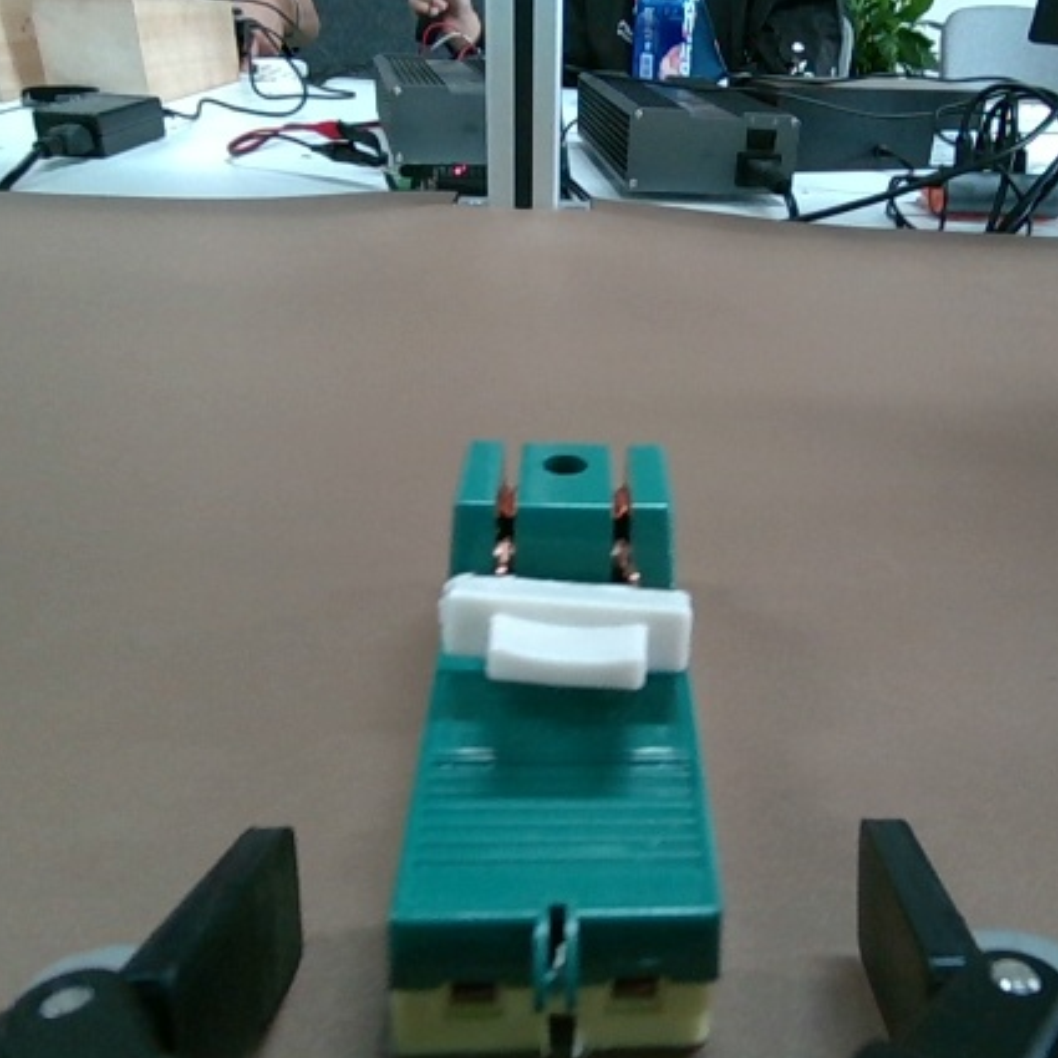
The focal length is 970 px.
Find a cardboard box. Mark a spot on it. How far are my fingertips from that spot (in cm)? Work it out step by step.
Where the fingertips would meet: pixel (584, 846), depth: about 16.4 cm
Cardboard box: pixel (165, 46), depth: about 90.5 cm
Ahead = object depth - fingertip depth = 90.5 - 16.4 = 74.1 cm
Right of the fingertips: about -44.3 cm
Down from the fingertips: about -47.4 cm
Straight-line distance = sqrt(ahead^2 + right^2 + down^2) = sqrt(74.1^2 + (-44.3)^2 + (-47.4)^2) = 98.5 cm
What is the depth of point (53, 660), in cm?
19.8
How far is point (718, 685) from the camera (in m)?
0.20
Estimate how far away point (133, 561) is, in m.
0.23
